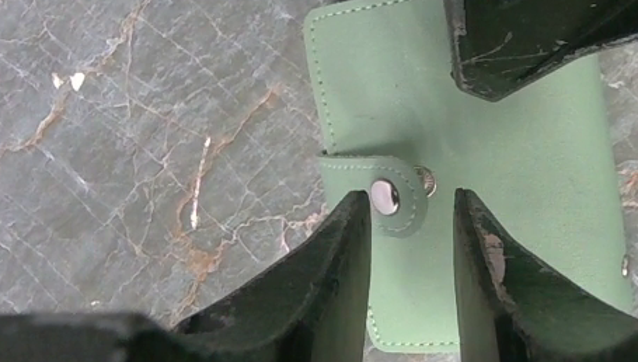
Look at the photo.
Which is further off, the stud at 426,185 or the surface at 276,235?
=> The surface at 276,235 is more distant.
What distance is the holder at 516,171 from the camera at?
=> The depth is 16.3 cm.
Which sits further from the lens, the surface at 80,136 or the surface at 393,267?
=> The surface at 80,136 is further.
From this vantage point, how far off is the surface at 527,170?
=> I'd say 16.2 cm.
